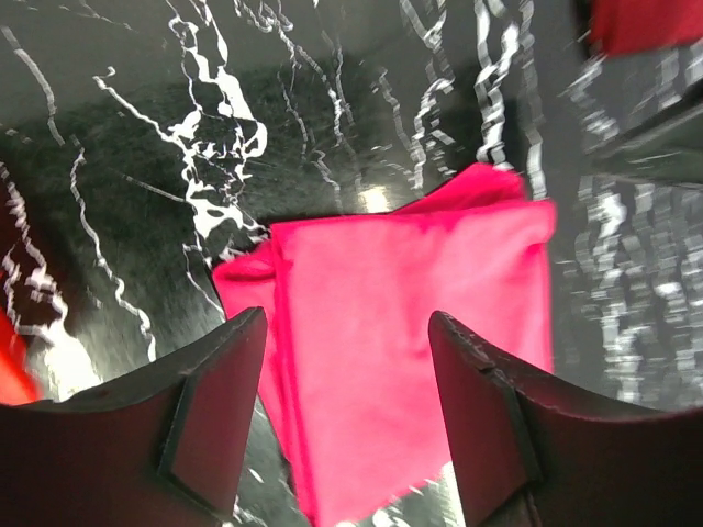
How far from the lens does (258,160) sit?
0.840 ft

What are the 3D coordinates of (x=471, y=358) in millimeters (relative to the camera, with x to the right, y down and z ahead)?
(29, 22, 104)

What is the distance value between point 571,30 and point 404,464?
371 mm

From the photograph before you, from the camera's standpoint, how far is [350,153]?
0.923ft

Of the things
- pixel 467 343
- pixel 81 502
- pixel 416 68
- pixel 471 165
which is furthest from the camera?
pixel 471 165

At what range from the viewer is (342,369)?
0.272 meters

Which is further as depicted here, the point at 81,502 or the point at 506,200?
the point at 506,200

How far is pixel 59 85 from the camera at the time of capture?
0.209 meters

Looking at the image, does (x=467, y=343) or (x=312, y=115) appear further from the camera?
(x=312, y=115)

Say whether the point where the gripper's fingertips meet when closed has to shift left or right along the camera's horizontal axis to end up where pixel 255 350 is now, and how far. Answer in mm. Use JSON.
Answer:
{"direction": "left", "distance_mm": 29}

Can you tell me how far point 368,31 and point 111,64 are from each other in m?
0.154

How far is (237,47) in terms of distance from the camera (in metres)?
0.242

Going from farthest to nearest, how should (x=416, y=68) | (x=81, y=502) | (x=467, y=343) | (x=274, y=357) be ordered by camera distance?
(x=416, y=68)
(x=274, y=357)
(x=467, y=343)
(x=81, y=502)

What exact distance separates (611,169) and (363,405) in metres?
0.215

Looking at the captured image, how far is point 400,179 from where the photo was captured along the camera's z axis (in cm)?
30.1

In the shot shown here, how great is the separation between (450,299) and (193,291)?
0.168m

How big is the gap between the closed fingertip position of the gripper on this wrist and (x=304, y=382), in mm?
127

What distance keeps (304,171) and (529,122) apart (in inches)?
7.83

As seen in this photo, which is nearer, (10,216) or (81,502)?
(81,502)

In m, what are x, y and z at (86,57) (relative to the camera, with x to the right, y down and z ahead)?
(-0.133, -0.105, 0.211)

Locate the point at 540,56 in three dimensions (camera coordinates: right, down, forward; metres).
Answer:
(0.151, -0.170, 0.341)

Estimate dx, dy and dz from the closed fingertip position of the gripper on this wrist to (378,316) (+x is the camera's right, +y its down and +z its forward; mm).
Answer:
(18, 13, 129)

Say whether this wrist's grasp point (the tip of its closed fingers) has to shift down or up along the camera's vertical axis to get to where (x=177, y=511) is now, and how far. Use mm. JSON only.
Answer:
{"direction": "down", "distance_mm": 26}

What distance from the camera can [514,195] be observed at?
327 mm

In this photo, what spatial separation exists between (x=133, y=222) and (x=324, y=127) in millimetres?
126

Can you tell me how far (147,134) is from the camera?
0.228 meters

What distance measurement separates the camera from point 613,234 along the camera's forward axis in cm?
41.4
